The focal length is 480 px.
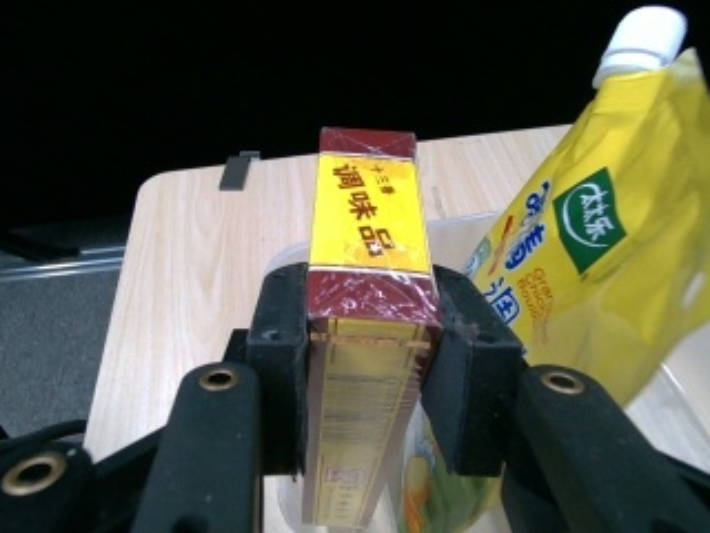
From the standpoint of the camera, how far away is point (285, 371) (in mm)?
74

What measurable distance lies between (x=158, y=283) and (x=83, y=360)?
34.15 inches

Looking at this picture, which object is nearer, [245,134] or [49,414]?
[245,134]

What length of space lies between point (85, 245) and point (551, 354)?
4.457ft

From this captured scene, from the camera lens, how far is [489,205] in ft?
1.29

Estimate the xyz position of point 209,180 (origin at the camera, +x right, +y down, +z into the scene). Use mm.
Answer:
(-130, -76, 420)

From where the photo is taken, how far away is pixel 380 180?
0.360 feet

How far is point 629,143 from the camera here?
14.3cm

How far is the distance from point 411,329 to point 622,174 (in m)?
0.10

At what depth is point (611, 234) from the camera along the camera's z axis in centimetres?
14.0

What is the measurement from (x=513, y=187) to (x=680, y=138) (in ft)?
0.92

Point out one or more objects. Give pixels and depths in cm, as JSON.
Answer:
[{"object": "yellow spouted pouch", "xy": [611, 234], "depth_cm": 14.0}]

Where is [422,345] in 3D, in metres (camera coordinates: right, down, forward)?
(0.012, 0.014, 0.085)

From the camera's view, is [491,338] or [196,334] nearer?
[491,338]

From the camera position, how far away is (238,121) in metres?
0.86

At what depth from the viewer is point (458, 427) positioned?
0.256 ft

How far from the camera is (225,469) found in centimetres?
5.3

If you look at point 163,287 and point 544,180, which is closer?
point 544,180
